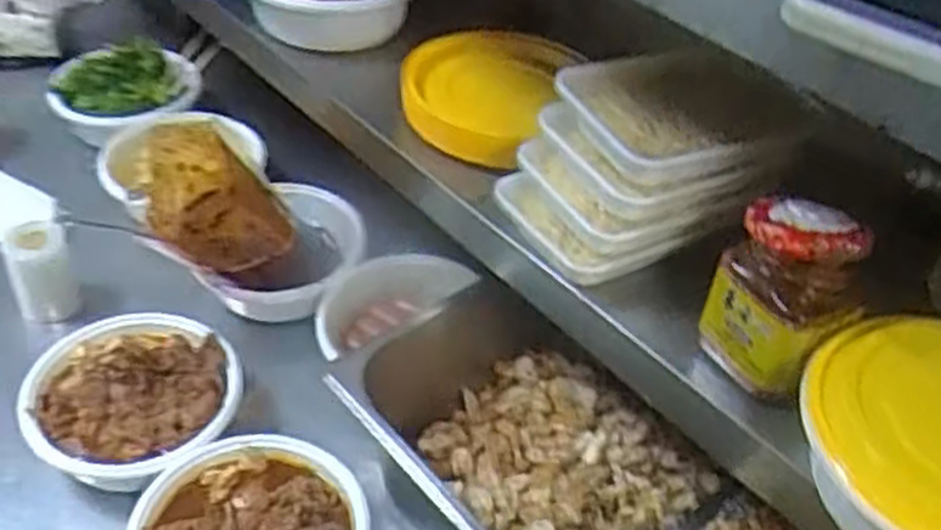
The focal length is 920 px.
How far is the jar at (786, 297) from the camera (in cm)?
54.8
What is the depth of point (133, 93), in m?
1.06
